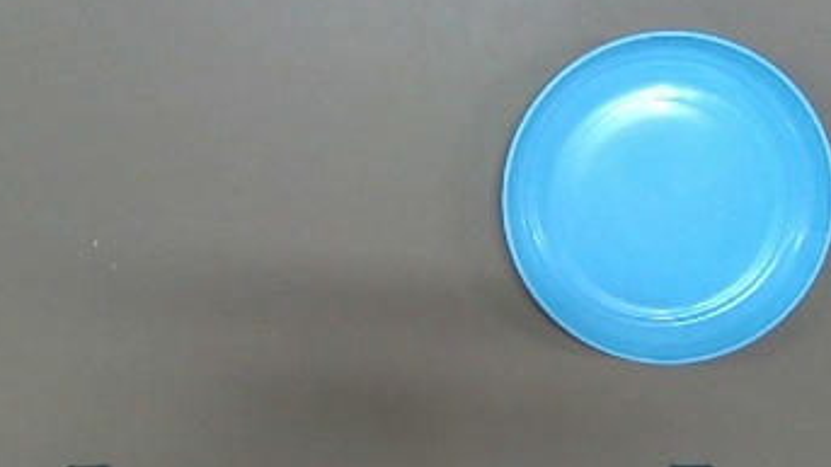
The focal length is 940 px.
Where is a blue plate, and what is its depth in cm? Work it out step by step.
Location: (669, 170)
Edges: (669, 32), (669, 361)
Span in the image = 361 - 32 = 329 px
Physical span ≈ 19.6 cm
Distance = focal length * physical span / span in the image = 940 * 19.6 / 329 = 56.0 cm
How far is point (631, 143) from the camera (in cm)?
56.4
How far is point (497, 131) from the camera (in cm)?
57.3
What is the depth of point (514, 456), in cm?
58.3
